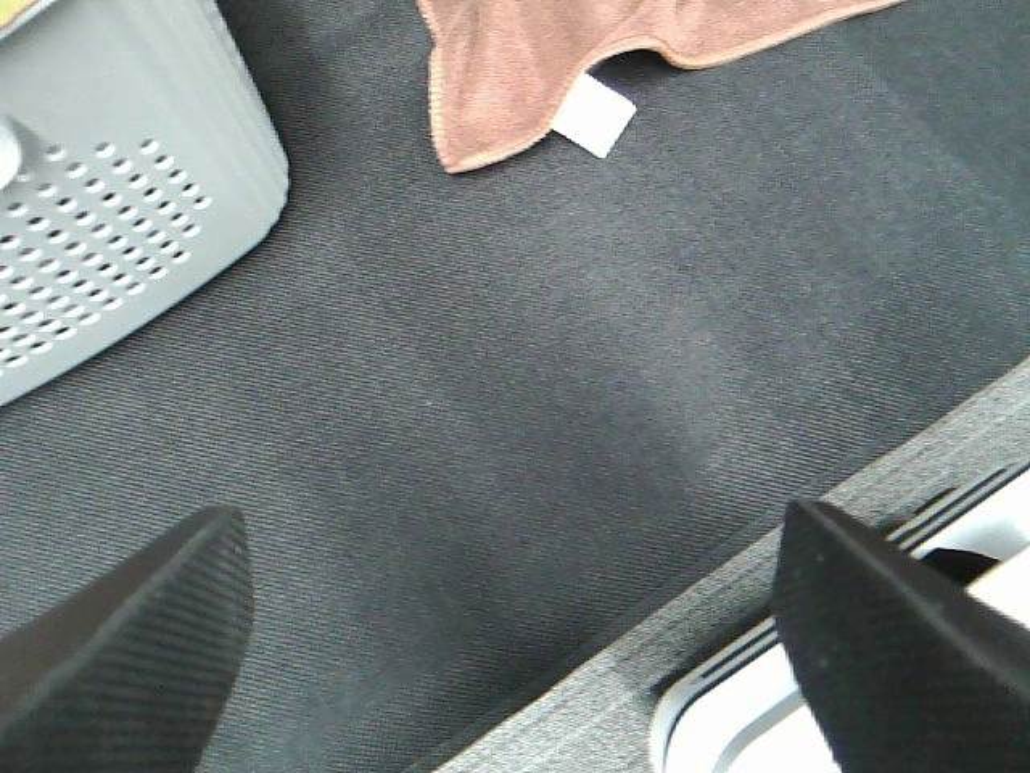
> Compared to 0.01 metres, is the white tag wider? Answer in JSON.
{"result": true}
> Judging from the image, how far is the white tag at (596, 113) from the white bin at (145, 161), in m? Answer in JSON.
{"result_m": 0.186}
